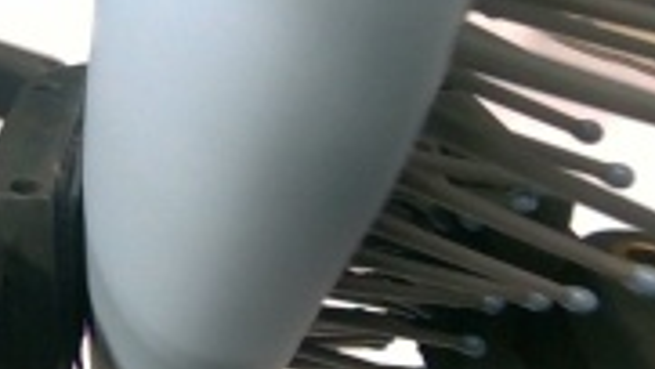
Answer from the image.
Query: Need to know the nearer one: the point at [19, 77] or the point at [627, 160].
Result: point at [19, 77]
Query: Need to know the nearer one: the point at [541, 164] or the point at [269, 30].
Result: point at [269, 30]
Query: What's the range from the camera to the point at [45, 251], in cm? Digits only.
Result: 7.5
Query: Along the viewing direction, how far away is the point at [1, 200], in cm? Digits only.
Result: 7.3
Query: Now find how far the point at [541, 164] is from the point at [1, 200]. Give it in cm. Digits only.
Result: 5.0
